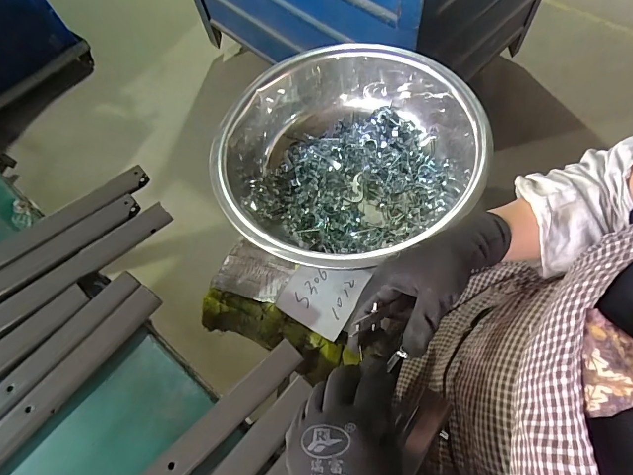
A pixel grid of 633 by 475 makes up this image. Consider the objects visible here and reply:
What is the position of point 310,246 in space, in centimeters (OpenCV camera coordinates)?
(-0.7, 1.3, 55.2)

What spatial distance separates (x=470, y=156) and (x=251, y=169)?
361 mm

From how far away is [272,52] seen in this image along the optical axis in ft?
4.378

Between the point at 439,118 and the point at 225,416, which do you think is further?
the point at 439,118

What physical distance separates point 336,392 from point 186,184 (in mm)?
1269

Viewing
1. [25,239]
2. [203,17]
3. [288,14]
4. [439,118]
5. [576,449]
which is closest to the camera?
[576,449]

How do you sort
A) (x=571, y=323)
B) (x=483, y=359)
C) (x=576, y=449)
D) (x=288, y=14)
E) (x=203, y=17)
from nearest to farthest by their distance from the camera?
1. (x=576, y=449)
2. (x=571, y=323)
3. (x=483, y=359)
4. (x=288, y=14)
5. (x=203, y=17)

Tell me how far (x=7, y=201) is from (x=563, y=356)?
61.2 cm

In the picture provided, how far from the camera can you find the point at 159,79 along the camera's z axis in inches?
71.30

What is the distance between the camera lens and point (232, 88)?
6.004 ft

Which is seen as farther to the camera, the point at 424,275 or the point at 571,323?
the point at 424,275

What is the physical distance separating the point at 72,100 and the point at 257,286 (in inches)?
62.76

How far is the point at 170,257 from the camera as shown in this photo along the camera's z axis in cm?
130.0

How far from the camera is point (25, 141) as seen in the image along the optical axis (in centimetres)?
155.3

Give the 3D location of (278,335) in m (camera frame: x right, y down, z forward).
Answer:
(-0.050, 0.136, 0.529)

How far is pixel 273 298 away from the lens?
0.541m

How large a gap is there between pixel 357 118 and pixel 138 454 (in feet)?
1.834

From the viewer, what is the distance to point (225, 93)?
1847mm

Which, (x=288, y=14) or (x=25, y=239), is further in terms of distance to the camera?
(x=288, y=14)

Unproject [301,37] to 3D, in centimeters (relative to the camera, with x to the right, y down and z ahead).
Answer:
(-4.3, -61.9, 117.2)

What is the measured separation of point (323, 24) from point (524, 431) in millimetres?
1109

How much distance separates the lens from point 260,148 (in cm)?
63.5

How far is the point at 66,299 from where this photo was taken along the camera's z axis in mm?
422
